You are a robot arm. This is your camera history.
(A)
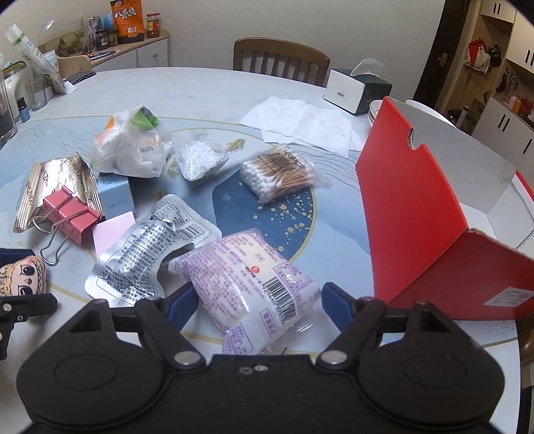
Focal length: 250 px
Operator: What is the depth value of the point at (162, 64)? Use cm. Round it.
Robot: 96 cm.
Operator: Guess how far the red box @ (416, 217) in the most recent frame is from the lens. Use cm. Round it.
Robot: 15 cm.
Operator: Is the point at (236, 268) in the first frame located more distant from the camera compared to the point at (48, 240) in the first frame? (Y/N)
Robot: N.
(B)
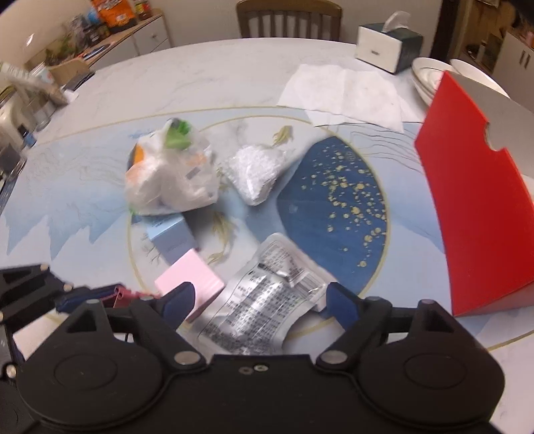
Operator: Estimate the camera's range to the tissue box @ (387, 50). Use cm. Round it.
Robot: 30 cm.
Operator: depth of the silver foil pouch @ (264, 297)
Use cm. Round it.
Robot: 13 cm.
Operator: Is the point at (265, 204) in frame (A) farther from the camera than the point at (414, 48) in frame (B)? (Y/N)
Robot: N.
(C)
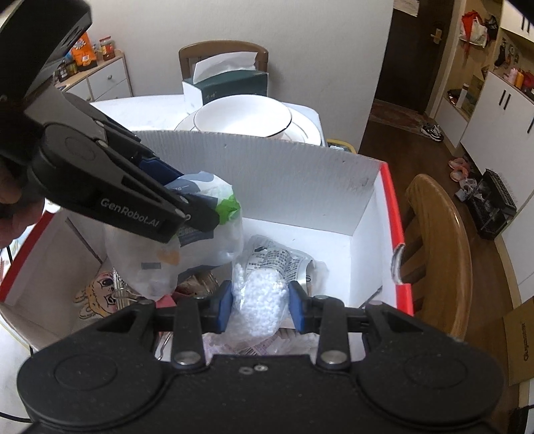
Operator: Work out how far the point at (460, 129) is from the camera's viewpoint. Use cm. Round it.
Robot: 164 cm.
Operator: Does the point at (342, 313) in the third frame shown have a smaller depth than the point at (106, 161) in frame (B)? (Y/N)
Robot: Y.
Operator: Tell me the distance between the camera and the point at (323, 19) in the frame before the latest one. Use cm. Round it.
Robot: 74 cm.
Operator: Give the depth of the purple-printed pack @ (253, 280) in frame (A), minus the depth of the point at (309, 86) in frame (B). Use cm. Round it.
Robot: -18 cm.
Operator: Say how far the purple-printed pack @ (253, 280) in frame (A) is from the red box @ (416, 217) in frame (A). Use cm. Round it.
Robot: 12 cm.
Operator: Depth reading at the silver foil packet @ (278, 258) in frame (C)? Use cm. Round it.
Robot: 21 cm.
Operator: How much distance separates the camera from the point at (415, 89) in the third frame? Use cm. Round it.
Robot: 205 cm.
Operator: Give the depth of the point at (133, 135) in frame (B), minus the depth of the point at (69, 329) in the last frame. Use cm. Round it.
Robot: 11 cm.
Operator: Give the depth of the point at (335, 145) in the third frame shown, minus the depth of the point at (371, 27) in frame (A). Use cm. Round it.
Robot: 43 cm.
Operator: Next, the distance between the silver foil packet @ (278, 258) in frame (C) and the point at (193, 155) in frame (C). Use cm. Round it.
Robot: 13 cm.
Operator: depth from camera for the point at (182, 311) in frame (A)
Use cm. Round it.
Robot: 12 cm.
